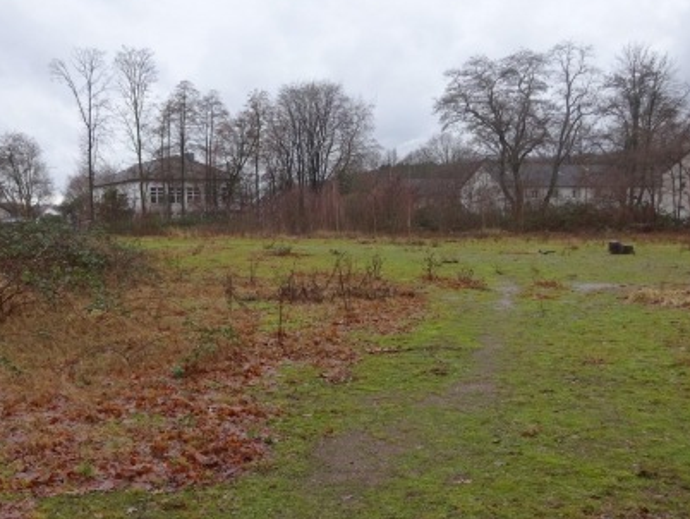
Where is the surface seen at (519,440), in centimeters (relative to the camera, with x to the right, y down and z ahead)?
(154, 161, 605)

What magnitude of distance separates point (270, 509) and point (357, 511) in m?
0.61

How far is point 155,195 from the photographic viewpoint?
6782cm

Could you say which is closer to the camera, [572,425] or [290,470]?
[290,470]

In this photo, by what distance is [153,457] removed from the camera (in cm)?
554

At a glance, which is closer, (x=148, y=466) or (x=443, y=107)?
(x=148, y=466)

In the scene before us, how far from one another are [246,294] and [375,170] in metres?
50.9

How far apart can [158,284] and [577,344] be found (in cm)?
1043

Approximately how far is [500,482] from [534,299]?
11.1 meters

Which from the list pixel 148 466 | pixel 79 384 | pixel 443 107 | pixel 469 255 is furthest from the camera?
pixel 443 107

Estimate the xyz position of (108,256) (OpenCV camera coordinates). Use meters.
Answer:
(-5.65, -0.06, 16.23)

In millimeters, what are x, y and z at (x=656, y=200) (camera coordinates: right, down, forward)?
(21290, -3983, 48283)

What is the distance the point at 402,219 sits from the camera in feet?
151

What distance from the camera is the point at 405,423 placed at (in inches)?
261

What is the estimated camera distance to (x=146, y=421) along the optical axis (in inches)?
254

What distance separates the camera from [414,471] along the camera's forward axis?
5347 millimetres

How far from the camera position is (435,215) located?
48.2 meters

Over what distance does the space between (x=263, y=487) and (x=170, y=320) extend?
736cm

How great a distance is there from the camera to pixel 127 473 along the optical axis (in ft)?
17.0

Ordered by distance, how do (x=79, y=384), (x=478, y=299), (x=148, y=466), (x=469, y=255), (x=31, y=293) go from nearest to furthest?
(x=148, y=466) → (x=79, y=384) → (x=31, y=293) → (x=478, y=299) → (x=469, y=255)

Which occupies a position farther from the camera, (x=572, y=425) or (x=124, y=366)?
(x=124, y=366)

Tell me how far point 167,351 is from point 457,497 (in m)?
5.53

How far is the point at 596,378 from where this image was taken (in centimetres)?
828
